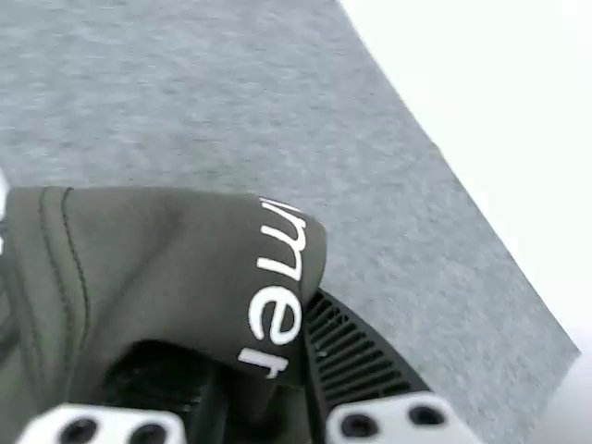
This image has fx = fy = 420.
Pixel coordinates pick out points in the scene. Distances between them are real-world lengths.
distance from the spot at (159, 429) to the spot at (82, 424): 1.3 cm
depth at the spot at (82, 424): 7.3 cm
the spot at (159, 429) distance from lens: 7.2 cm
